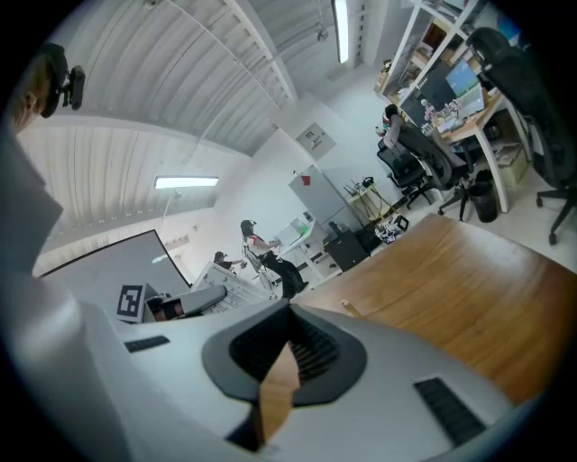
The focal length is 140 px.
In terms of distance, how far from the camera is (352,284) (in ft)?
1.264

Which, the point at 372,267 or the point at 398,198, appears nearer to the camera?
the point at 372,267

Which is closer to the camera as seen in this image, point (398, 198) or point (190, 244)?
point (398, 198)

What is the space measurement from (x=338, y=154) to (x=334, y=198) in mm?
876

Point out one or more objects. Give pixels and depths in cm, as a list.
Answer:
- holder [349,309]: 25.7 cm

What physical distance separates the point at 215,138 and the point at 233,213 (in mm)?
1789

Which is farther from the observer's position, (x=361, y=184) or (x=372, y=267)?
(x=361, y=184)

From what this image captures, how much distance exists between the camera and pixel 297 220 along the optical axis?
2.053 metres

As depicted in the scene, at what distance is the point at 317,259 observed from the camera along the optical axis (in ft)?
9.401

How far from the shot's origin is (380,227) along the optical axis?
5.062 feet

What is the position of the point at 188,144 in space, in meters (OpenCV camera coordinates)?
(-1.554, -1.319, 1.653)

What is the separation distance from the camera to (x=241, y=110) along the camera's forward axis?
69.83 inches

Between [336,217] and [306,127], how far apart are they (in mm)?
1766

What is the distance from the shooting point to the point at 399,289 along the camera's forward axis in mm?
244

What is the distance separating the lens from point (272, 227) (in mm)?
3036

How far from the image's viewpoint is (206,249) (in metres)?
3.876

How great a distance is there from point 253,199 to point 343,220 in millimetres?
2000

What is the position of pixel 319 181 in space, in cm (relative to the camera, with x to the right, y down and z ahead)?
(48.0, -73.4, 202.2)
